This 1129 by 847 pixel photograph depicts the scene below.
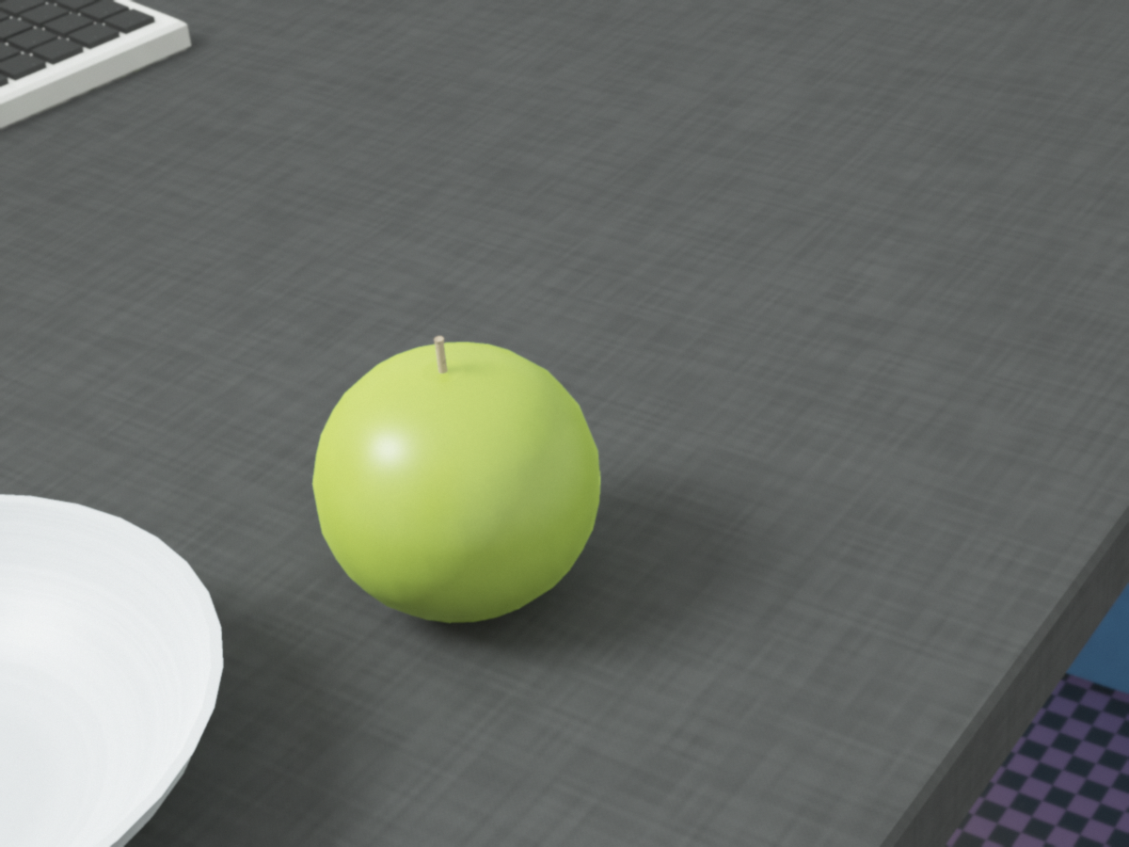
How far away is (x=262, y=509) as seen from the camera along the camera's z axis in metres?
0.65

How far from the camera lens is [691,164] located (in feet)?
2.68

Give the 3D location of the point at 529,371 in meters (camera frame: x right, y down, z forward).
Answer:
(-0.010, -0.014, 0.579)

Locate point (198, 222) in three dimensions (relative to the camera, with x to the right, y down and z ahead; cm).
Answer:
(-13.9, -7.6, 80.8)

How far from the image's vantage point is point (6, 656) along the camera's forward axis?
0.59m

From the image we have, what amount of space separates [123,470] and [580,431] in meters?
0.17

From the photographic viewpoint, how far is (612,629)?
59.1 cm

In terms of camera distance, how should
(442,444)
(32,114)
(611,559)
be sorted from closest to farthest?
(442,444)
(611,559)
(32,114)

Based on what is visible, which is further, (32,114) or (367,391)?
(32,114)

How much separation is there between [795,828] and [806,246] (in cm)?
28.7

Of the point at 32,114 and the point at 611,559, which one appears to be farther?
the point at 32,114

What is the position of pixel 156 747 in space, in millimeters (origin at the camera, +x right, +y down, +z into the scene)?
(-103, 82, 541)

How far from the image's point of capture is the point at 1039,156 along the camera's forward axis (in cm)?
79.9

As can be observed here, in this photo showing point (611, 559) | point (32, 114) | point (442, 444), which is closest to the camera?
point (442, 444)

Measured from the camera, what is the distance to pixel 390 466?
556mm

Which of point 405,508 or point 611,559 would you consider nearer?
point 405,508

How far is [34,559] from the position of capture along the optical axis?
1.960ft

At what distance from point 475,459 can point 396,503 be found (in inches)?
0.93

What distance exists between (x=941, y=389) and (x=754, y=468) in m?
0.07

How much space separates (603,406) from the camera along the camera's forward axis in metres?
0.68

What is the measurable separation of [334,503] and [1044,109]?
15.32 inches

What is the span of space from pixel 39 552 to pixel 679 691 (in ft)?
0.60

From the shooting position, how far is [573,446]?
1.874 ft
